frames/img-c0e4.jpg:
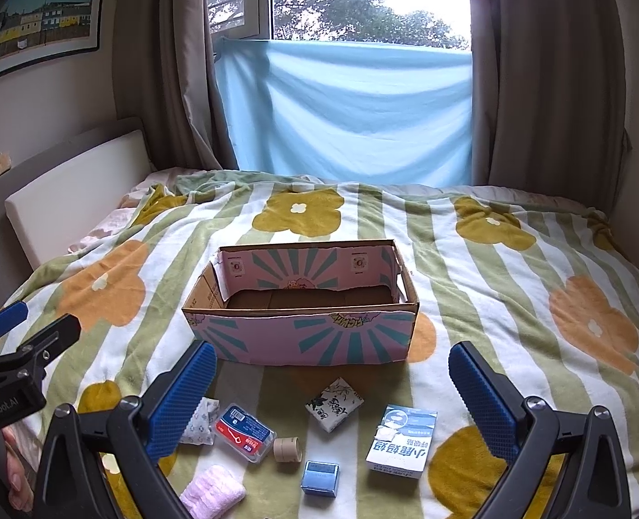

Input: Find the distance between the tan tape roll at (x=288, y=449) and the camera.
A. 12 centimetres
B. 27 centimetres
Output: B
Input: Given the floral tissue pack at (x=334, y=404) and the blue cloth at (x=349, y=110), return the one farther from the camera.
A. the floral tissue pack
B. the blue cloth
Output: B
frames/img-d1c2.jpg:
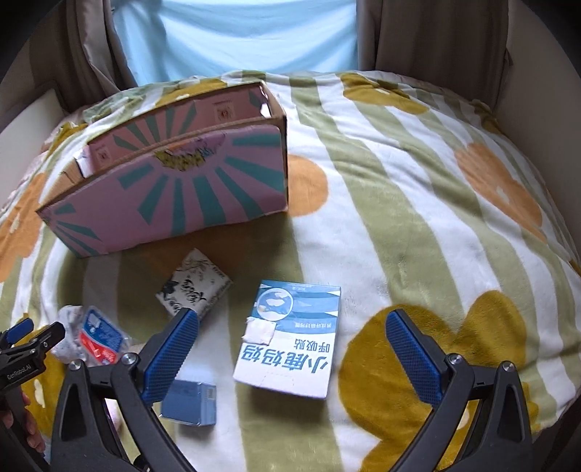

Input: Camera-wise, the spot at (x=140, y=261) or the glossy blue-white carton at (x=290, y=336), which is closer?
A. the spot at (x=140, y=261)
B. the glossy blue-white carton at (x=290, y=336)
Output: B
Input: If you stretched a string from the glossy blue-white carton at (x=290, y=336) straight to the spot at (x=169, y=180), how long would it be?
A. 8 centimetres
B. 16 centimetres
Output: B
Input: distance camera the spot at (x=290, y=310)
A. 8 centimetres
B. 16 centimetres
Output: B
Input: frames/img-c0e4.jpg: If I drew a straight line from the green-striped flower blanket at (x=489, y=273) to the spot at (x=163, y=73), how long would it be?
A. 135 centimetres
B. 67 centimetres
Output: A
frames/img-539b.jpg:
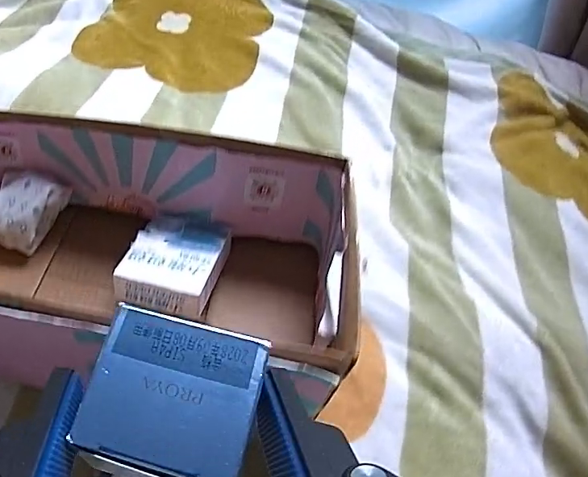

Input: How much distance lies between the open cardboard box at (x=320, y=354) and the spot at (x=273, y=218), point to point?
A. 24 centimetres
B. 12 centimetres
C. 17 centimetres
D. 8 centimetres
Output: C
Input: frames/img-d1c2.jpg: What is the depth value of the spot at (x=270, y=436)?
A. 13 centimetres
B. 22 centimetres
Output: A
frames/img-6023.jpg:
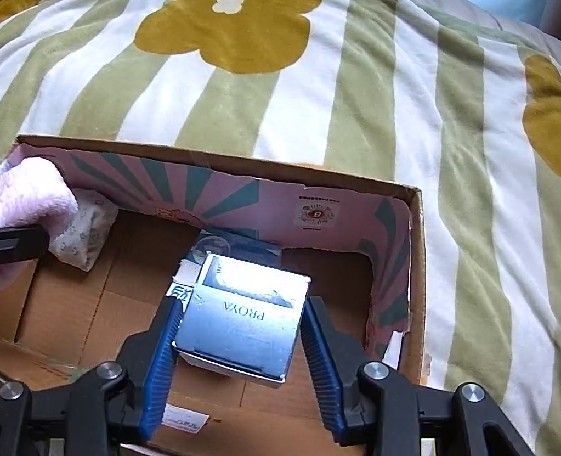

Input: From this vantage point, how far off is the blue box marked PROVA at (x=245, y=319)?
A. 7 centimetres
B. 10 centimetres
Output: B
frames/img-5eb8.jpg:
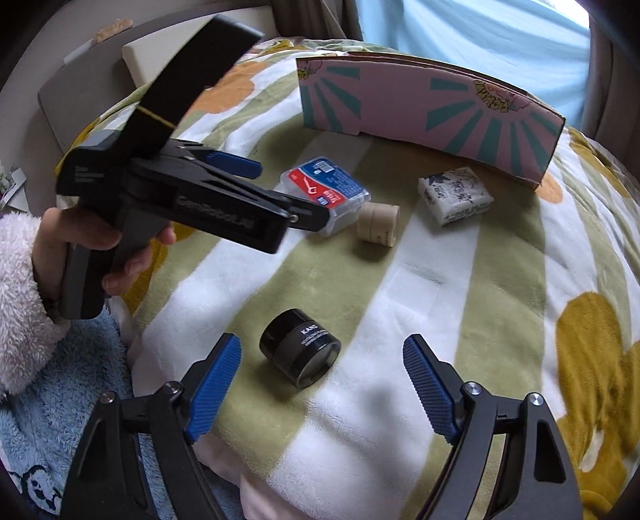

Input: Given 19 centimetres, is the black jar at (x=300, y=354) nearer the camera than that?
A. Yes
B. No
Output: A
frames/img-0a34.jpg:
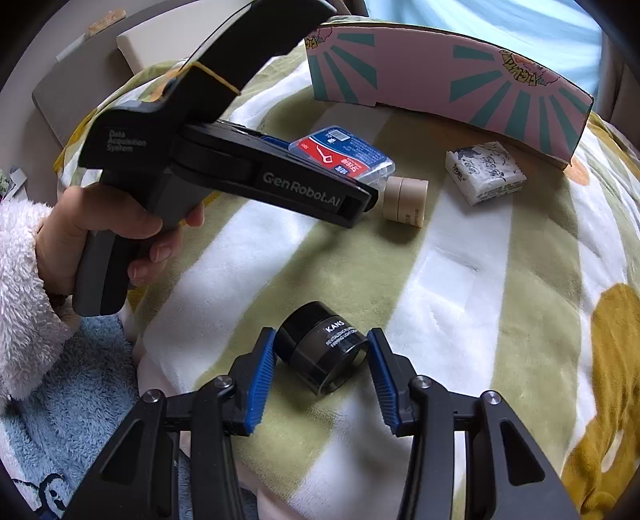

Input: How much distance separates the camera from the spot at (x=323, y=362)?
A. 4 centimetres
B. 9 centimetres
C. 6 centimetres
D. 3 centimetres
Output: B
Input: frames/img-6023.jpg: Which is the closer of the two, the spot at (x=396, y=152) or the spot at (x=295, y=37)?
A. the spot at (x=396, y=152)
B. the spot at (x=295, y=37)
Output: A
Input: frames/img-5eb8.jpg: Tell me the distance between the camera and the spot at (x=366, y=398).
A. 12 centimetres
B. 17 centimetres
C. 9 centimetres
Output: A
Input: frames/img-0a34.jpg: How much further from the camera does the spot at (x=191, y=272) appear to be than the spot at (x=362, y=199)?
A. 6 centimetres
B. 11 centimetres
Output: A
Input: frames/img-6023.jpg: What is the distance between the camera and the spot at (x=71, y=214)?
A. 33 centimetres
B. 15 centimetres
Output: B
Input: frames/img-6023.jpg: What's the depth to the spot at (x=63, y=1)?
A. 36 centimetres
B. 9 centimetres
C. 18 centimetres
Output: A
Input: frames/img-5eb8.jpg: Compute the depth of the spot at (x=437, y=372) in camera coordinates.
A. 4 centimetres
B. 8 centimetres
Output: B
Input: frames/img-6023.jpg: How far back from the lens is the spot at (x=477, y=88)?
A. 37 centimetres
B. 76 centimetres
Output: A
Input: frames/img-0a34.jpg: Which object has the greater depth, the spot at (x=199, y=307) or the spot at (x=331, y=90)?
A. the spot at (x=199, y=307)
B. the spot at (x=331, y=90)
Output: B
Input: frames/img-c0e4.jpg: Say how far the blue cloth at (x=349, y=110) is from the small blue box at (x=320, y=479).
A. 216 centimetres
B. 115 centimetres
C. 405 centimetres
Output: B
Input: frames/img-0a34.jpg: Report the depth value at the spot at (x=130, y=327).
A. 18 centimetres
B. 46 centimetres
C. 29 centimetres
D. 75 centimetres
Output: A
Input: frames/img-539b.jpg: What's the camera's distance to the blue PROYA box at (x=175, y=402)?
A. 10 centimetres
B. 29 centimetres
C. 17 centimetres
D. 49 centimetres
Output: A
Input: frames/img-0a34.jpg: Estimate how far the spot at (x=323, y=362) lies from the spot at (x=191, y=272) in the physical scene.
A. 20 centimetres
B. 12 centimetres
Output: B
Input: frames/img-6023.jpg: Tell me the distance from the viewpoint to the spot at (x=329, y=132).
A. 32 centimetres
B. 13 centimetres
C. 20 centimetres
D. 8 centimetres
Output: A
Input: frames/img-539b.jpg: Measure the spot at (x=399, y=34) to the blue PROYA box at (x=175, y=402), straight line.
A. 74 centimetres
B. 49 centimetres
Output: A
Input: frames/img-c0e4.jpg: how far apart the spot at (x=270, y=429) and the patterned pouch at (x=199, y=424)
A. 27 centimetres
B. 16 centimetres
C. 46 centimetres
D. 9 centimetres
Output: D
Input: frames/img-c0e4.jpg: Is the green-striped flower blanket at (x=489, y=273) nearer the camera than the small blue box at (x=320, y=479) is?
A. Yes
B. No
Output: B
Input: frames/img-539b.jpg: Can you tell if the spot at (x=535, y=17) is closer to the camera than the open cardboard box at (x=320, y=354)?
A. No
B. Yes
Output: A
